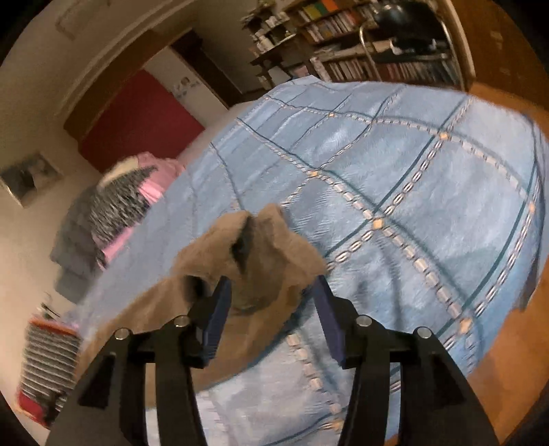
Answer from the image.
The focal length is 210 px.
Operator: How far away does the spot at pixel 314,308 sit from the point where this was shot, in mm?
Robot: 167
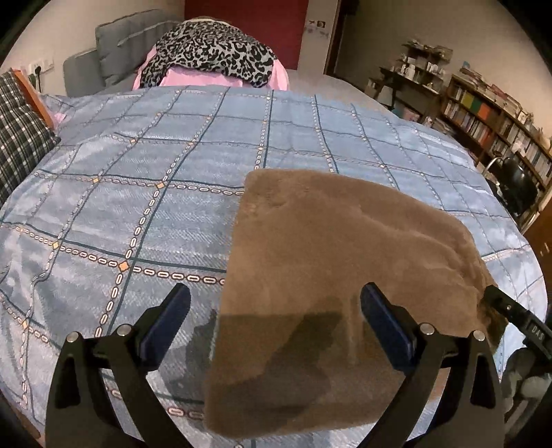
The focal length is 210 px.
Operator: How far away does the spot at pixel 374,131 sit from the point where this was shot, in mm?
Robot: 515
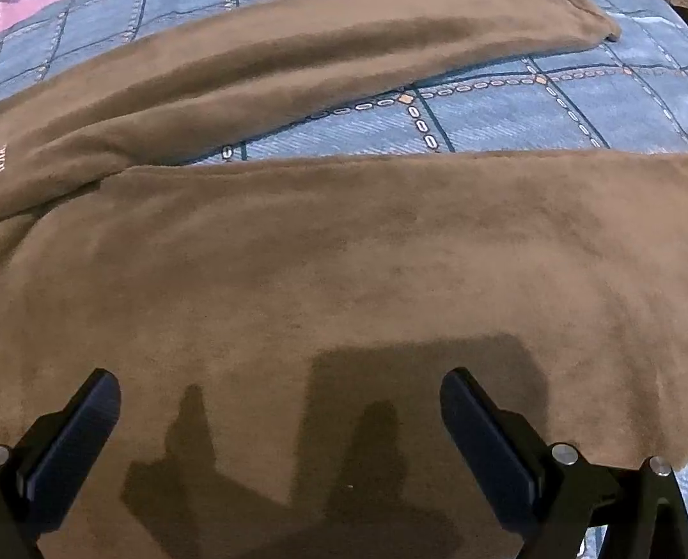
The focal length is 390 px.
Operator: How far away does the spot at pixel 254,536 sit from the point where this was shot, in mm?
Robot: 123
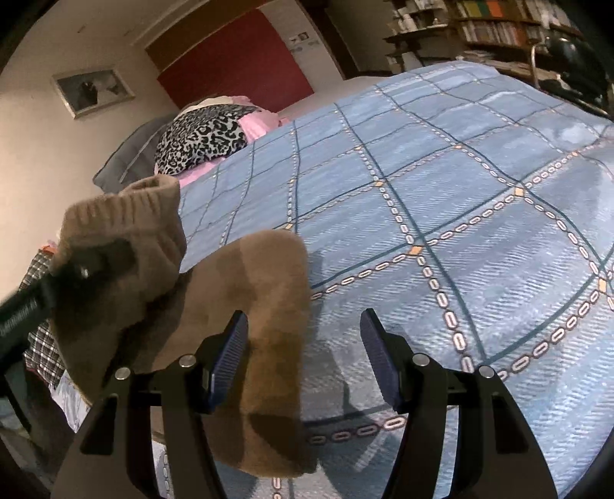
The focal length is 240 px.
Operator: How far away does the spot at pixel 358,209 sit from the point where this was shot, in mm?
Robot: 267
